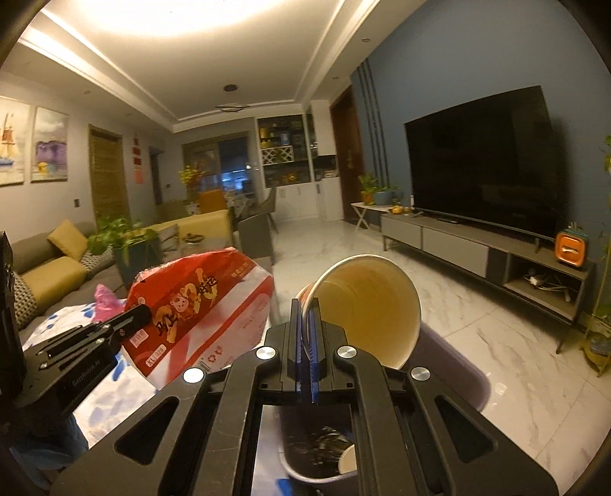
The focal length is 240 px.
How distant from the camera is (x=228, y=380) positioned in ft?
0.217

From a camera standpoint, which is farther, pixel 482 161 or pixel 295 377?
pixel 482 161

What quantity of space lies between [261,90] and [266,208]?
7.374 feet

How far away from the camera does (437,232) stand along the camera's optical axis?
146.4 centimetres

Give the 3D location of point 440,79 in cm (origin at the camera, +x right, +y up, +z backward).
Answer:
(113.5, 142.7, -133.5)

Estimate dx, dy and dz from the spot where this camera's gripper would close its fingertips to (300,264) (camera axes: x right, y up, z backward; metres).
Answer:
(-0.040, -0.115, -2.255)

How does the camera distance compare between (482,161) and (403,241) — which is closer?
(482,161)

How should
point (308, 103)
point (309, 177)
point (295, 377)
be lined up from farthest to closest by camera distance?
point (309, 177)
point (308, 103)
point (295, 377)

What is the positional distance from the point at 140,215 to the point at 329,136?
12.361 feet

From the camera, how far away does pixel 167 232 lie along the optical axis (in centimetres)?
201.2

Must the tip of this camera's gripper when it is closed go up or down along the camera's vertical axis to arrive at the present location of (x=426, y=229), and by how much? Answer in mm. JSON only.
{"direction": "up", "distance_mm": 188}

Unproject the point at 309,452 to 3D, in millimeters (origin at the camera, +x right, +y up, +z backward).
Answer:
(8, -327, -276)

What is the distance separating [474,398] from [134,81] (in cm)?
387.3

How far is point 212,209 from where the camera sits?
302.3 cm

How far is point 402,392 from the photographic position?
6.5 centimetres

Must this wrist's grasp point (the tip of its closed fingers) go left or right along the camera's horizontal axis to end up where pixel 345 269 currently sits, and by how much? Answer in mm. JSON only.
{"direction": "right", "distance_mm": 24}

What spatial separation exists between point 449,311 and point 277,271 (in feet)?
5.217

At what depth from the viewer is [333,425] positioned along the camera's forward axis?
333 mm

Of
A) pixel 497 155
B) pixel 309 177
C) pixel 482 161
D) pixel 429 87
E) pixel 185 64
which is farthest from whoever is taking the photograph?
pixel 309 177

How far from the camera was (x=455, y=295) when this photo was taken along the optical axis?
128.0cm

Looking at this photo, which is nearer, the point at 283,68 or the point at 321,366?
the point at 321,366

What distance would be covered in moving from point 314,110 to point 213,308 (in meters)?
4.763

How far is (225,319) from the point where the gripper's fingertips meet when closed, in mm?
93

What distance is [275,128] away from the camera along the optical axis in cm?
465.6

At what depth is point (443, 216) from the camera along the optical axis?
1.737 metres

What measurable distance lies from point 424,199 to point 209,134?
15.164ft

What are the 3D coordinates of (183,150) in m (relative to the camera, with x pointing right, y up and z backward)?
(-2.734, 2.256, -4.492)
